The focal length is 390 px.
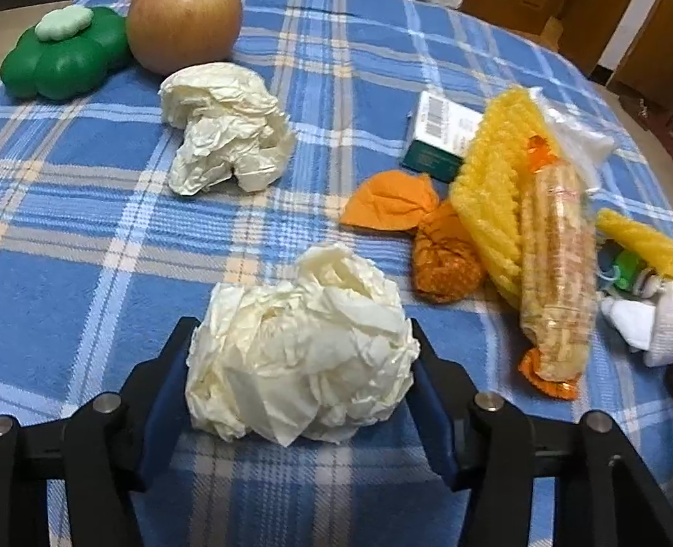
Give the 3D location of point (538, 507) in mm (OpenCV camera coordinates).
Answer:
(81, 94, 121)

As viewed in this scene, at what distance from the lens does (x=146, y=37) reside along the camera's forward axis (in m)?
0.16

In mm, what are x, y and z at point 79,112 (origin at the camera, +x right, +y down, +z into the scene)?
(-139, -84, 167)

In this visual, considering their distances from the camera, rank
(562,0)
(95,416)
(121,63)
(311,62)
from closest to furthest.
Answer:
(95,416) → (121,63) → (311,62) → (562,0)

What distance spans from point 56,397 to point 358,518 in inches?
4.20

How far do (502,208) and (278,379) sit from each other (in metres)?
0.10

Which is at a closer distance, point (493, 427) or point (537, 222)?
point (493, 427)

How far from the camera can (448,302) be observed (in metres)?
0.16

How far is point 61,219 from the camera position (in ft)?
0.45

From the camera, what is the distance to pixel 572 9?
1716 millimetres

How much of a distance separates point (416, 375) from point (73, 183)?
0.16m

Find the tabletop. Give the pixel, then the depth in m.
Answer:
[52, 248], 0.129 m

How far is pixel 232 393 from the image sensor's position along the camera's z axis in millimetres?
90

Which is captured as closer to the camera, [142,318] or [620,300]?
[142,318]

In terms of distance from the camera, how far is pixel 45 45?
0.15 meters

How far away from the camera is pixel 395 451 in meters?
0.12

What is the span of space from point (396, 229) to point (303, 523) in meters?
0.12

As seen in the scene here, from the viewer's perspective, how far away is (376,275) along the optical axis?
0.368 ft
